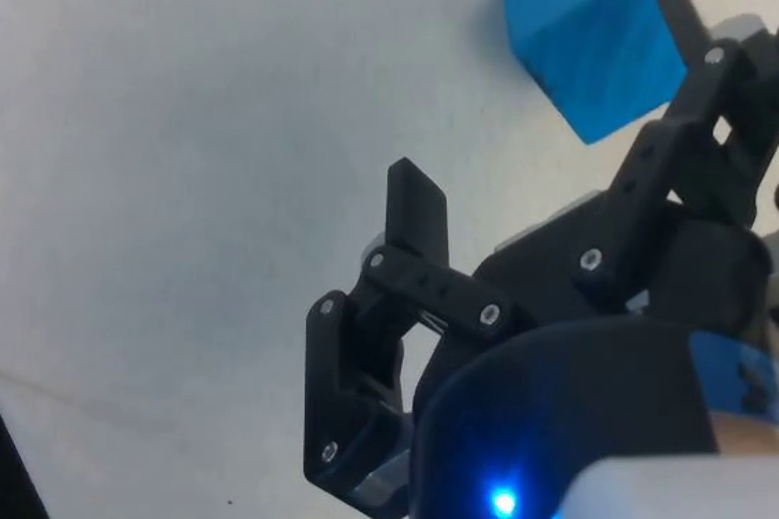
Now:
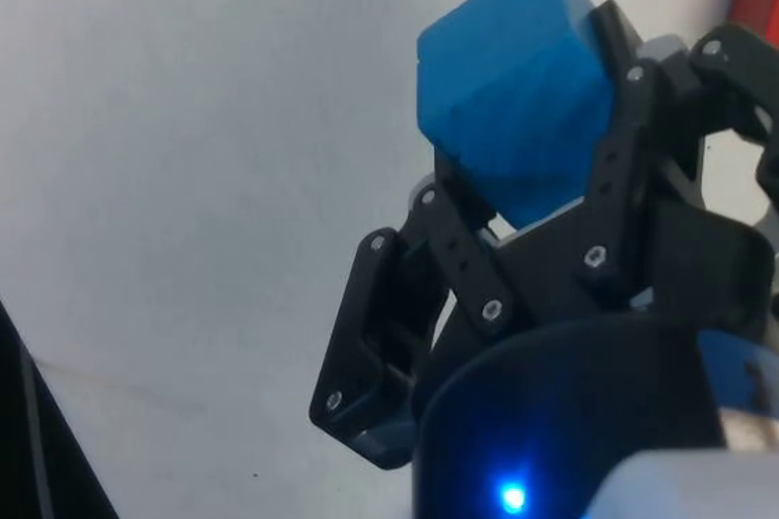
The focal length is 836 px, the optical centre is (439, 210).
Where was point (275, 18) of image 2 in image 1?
out of view
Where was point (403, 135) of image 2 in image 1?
[486, 118]
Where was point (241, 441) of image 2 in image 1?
[219, 462]
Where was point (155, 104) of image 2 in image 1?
[168, 46]
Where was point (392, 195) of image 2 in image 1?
[457, 191]
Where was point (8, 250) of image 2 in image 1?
out of view
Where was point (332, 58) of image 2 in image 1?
[415, 8]
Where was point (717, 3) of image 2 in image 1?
out of view
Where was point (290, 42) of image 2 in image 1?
out of view
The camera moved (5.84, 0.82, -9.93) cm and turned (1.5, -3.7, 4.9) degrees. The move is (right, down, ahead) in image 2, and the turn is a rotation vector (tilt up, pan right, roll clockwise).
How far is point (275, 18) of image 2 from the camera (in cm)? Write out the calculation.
Same point in image 1: out of view, so can't triangulate
Depth ≈ 40.3 cm
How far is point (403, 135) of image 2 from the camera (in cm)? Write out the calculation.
Same point in image 1: (486, 118)
Lens distortion: small
Corrected for the turn = (486, 118) rotated by (-1.5, 3.7, -4.9) degrees = (533, 134)
Disparity in x = 533 − 403 = 130 px
Pixels from centre = 533 − 439 = 94 px
Depth = (focal length × move right − pixels from centre × move ahead) ÷ disparity = (836 × 5.84 − 94 × (-9.93)) ÷ 130 = (4882.24 − (-933.42)) ÷ 130 = 5815.66 ÷ 130 = 44.7 cm
